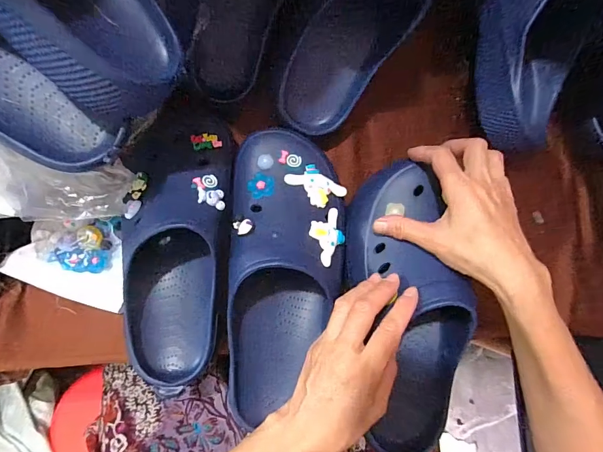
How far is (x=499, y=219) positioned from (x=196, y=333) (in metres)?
0.286

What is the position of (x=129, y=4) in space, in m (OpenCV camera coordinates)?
(-0.122, -0.157, 0.265)

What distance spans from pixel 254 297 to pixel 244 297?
0.033ft

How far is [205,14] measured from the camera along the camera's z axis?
331mm

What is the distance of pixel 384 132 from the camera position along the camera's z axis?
0.439 metres

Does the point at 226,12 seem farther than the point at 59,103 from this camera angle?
Yes

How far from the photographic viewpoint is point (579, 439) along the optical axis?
289 millimetres

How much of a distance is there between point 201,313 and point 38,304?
17.0cm

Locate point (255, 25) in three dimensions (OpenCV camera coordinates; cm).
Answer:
(-4.4, -19.2, 35.8)

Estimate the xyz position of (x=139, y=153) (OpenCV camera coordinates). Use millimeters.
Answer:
(-147, -65, 339)

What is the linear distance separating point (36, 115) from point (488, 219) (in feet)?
1.167

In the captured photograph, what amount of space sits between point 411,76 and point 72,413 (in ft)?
2.806

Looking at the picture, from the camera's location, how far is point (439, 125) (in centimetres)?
44.1

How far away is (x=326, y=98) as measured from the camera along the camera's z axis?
0.379m

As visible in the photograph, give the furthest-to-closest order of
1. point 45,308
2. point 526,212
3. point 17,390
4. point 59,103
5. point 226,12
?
point 17,390 → point 526,212 → point 45,308 → point 226,12 → point 59,103

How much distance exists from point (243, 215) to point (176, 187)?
0.210 feet

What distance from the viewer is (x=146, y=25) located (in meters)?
0.273

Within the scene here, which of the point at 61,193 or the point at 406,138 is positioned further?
the point at 406,138

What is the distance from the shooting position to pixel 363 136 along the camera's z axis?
43.7cm

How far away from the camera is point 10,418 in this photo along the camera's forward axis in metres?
0.713

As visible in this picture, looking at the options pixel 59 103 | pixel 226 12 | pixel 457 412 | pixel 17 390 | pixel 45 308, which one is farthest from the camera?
pixel 457 412

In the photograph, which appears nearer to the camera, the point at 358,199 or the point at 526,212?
the point at 358,199

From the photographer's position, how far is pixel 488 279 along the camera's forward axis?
0.953 ft
